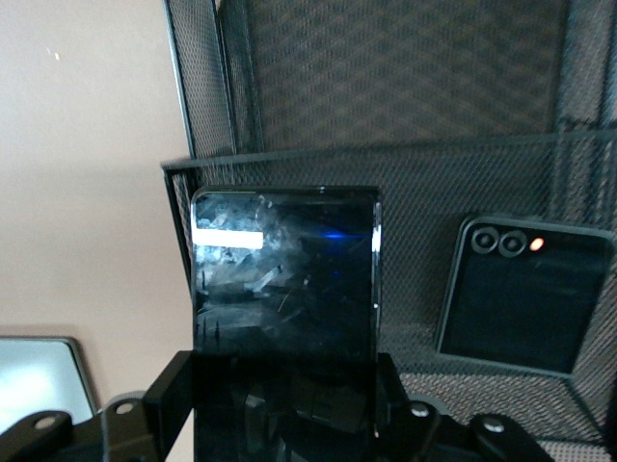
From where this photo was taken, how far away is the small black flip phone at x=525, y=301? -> I'd say 7.5 in.
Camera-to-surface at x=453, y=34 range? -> Estimated at 11.0 in.
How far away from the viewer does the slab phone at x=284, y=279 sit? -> 5.4 in or so.
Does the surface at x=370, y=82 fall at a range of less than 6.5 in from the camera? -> no
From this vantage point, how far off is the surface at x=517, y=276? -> Estimated at 7.3 in.
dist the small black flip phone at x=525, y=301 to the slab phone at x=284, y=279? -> roughly 5.2 in
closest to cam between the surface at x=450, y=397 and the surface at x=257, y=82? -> The surface at x=450, y=397 is nearer.
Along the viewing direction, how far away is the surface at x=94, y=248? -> It's roughly 15.3 in from the lens.
